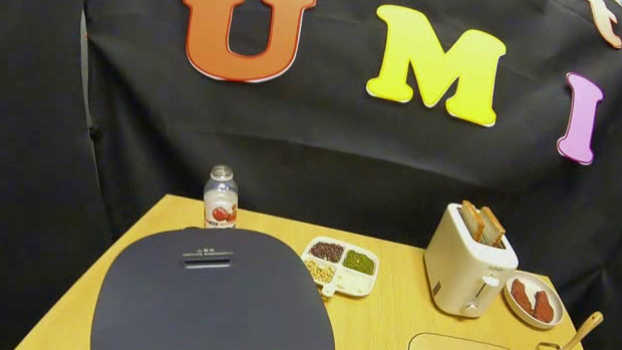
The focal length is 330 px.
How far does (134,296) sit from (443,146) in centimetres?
73.6

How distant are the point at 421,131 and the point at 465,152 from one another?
13.2 centimetres

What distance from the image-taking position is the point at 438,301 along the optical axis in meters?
0.518

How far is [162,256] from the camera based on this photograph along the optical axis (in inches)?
11.67

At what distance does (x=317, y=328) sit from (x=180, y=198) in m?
0.619

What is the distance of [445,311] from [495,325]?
12.7 centimetres

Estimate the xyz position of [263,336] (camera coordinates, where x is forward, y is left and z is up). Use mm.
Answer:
(224, 36, -146)

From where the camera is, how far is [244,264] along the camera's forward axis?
0.310 meters

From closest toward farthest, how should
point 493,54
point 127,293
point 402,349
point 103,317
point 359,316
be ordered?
point 103,317 → point 127,293 → point 402,349 → point 359,316 → point 493,54

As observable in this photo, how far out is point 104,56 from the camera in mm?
661

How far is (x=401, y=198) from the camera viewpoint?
78.8 cm

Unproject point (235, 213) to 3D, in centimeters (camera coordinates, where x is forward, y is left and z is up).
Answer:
(53.9, 13.1, -7.3)

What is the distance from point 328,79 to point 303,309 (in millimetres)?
597

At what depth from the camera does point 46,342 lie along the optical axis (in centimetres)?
27.3

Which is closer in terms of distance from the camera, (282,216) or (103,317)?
(103,317)

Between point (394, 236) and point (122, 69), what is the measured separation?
863 mm

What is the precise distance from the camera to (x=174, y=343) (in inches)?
7.82

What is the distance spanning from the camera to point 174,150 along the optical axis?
76.3 centimetres

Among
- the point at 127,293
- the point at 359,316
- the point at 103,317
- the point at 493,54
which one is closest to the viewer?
the point at 103,317

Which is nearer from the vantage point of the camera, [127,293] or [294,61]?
[127,293]

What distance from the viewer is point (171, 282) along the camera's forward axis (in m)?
0.263

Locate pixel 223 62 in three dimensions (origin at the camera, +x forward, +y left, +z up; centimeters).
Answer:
(70.1, 19.2, 31.1)

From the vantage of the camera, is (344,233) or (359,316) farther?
(344,233)
